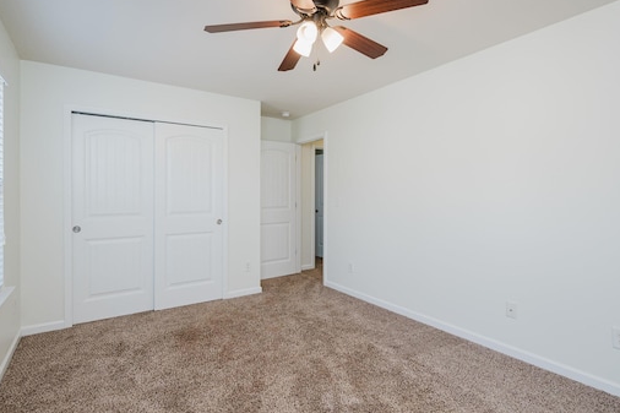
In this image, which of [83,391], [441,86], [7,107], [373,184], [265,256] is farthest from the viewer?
[265,256]

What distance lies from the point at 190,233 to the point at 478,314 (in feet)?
9.75

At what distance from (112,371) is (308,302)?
2018 mm

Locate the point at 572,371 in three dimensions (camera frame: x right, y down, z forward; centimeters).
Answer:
(176, 111, 212)

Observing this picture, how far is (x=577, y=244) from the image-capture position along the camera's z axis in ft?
7.08

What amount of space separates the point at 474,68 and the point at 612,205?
56.2 inches

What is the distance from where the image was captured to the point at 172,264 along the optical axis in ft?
11.6

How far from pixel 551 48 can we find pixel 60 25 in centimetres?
335

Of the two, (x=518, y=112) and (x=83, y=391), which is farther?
(x=518, y=112)

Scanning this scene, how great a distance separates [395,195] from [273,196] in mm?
1975

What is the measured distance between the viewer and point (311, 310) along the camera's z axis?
3410 millimetres

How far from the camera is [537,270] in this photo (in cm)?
235

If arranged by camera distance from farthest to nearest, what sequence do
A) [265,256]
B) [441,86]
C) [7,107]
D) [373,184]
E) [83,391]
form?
[265,256] → [373,184] → [441,86] → [7,107] → [83,391]

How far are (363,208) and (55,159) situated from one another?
3.09 m

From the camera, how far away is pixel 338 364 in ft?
7.54

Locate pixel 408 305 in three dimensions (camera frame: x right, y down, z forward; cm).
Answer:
(101, 102, 327)

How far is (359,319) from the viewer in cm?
320

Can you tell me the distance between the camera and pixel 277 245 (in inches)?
191

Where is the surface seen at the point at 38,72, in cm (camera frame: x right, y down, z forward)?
(-236, -115, 290)

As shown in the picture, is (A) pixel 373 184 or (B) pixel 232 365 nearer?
(B) pixel 232 365

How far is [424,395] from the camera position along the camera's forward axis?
1.94m

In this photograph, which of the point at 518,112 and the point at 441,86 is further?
the point at 441,86

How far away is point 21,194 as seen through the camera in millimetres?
2794
